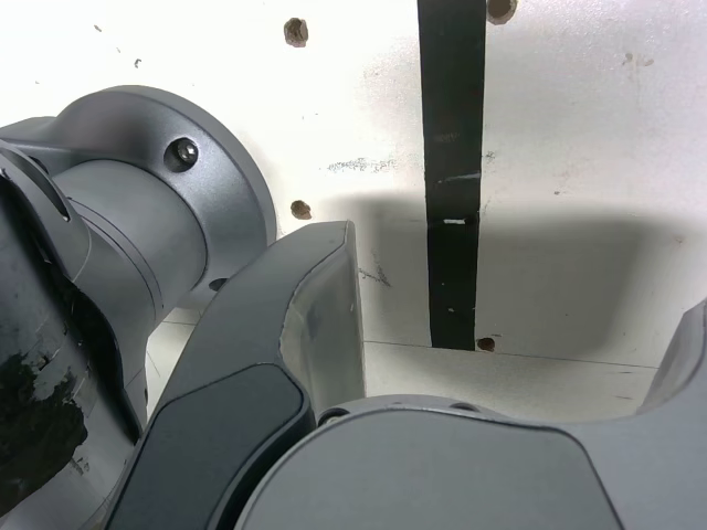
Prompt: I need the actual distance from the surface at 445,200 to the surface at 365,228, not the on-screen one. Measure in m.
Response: Around 0.035 m.

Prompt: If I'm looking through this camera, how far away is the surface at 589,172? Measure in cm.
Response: Around 14.5 cm.

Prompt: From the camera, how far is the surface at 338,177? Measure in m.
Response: Around 0.168 m.

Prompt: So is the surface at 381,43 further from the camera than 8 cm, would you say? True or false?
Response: True.

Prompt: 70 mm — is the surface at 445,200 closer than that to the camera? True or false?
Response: False.

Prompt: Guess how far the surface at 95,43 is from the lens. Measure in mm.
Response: Around 161 mm.

